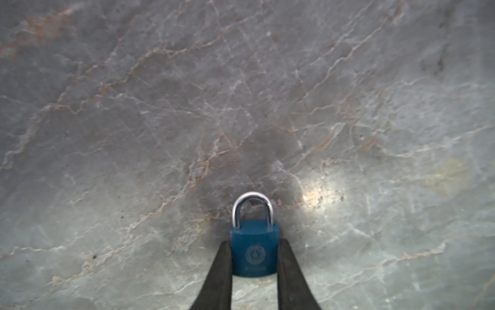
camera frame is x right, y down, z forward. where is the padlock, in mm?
[1, 38, 86]
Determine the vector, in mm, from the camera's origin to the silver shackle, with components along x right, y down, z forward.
[1, 21, 91]
